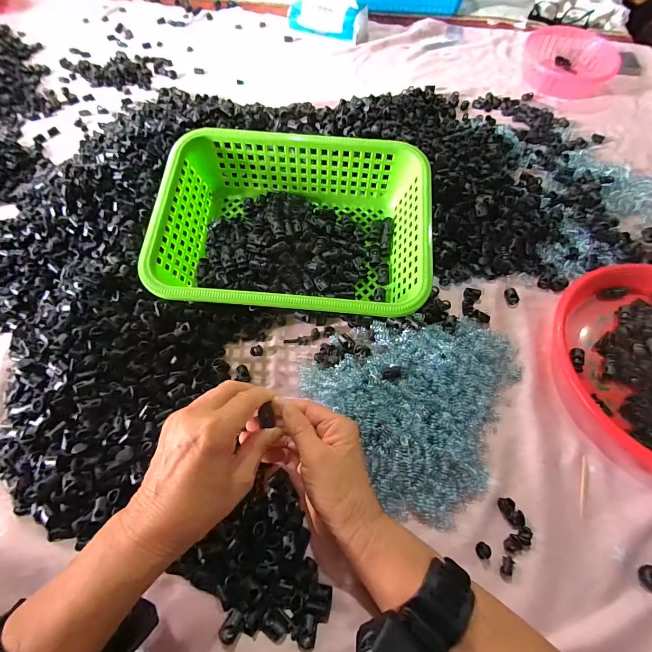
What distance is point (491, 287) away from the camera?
1.480 feet

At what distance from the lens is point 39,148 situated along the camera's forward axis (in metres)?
0.600

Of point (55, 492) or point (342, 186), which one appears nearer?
point (55, 492)

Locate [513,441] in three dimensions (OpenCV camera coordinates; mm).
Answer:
(191, 118, 351)

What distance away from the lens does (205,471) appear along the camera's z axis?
238mm

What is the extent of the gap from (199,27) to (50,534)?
1032 millimetres

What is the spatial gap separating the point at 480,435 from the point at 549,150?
49.4 centimetres

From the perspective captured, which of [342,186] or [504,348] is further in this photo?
[342,186]

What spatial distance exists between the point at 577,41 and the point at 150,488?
1.045 meters

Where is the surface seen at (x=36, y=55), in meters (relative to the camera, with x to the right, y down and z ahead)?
(-0.644, -0.602, 0.768)

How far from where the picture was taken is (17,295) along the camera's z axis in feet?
1.431

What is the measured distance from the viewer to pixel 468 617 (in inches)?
9.50

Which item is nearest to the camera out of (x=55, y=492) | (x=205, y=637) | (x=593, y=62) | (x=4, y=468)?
(x=205, y=637)

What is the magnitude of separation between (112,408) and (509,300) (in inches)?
18.40

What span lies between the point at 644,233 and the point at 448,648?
0.558 meters

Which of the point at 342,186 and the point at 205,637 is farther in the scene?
the point at 342,186

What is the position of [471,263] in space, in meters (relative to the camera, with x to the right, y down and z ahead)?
(0.193, -0.083, 0.459)

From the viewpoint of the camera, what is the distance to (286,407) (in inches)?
12.30

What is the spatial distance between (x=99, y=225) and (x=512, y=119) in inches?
27.67

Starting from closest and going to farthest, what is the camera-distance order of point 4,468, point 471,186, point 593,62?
point 4,468, point 471,186, point 593,62

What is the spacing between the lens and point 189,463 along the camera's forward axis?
0.240 metres

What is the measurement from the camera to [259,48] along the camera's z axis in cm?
76.1

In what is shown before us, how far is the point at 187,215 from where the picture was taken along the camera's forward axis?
41.6 cm
